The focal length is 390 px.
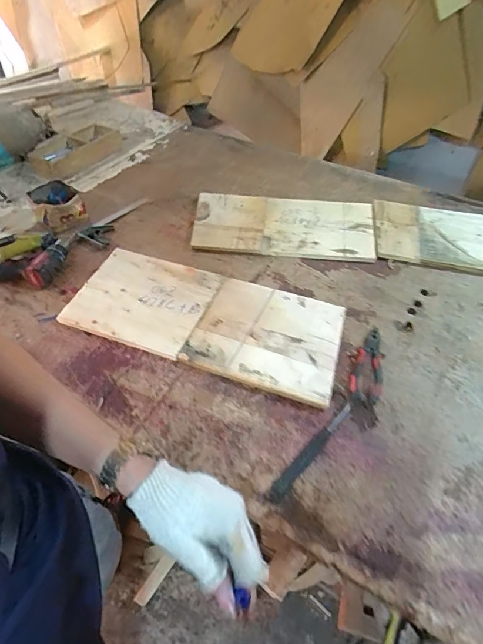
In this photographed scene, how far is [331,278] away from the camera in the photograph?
0.910 m

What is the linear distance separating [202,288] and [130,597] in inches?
35.92

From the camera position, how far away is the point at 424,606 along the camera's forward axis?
1.644 feet

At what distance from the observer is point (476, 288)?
33.45 inches

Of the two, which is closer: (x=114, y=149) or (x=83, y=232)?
(x=83, y=232)

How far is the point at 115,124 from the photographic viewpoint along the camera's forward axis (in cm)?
150.9

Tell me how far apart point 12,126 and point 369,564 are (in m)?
1.431

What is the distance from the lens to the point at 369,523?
57.0 cm

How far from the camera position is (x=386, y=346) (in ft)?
2.534

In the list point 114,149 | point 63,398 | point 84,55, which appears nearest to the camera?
point 63,398

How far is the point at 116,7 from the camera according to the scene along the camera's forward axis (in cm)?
173.6

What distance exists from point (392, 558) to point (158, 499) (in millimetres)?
382

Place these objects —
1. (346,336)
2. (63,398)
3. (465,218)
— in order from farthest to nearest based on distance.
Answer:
(465,218) → (346,336) → (63,398)

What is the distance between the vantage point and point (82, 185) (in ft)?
4.005

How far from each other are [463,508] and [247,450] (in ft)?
1.079

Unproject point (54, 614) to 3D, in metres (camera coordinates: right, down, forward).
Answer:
(-0.172, 0.270, 0.361)

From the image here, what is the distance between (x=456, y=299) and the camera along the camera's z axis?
840mm

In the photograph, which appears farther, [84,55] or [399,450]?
[84,55]

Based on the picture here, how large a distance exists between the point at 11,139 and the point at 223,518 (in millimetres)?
1326

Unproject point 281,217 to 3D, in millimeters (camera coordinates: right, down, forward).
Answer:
(108, -285, 1071)

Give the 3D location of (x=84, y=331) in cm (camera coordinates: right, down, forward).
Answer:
(-32.4, 1.9, 81.0)

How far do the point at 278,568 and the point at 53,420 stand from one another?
2.853 feet

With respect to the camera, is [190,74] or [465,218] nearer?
[465,218]
